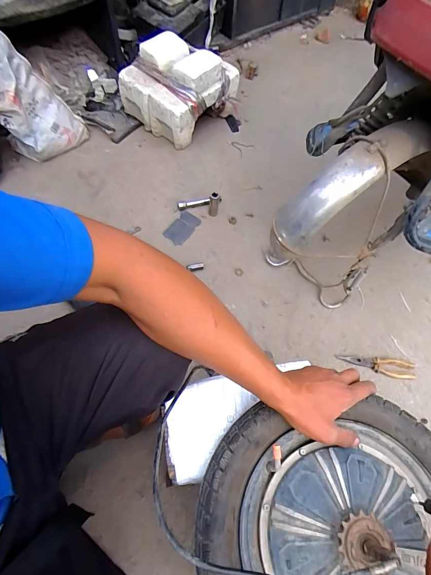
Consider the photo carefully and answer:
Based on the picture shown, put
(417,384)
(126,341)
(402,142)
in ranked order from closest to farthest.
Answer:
(126,341)
(402,142)
(417,384)

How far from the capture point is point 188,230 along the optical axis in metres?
0.99

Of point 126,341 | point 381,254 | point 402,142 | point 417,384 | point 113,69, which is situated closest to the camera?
point 126,341

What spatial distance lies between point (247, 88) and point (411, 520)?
1760mm

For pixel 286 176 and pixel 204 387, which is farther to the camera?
pixel 286 176

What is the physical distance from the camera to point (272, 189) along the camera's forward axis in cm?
110.2

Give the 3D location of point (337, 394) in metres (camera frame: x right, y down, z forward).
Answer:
(0.156, 0.140, 0.382)

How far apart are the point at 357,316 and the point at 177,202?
0.66 m

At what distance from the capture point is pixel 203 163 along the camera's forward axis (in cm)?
115.7

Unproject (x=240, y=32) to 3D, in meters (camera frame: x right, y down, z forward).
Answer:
(0.138, -1.418, 1.864)

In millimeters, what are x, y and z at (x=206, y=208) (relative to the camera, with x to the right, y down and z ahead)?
(-31, -251, 1033)

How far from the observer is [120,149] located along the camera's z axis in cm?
115.8

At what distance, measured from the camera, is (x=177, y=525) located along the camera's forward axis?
0.59m

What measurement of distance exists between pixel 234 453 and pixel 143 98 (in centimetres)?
116.5

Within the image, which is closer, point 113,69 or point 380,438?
point 380,438

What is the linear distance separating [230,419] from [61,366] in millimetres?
252

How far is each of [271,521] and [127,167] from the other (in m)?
1.10

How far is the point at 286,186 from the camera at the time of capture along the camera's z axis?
1091mm

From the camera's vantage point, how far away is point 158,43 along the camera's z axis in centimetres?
125.4

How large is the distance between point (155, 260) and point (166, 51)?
4.388ft

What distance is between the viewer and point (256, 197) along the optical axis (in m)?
1.08

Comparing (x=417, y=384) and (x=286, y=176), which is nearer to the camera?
(x=417, y=384)

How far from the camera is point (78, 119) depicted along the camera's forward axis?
111.1 cm
